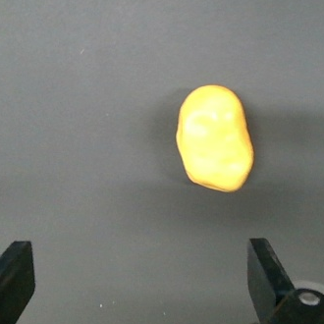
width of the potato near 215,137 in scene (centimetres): 6.3
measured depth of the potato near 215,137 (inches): 12.6
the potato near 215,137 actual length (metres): 0.094
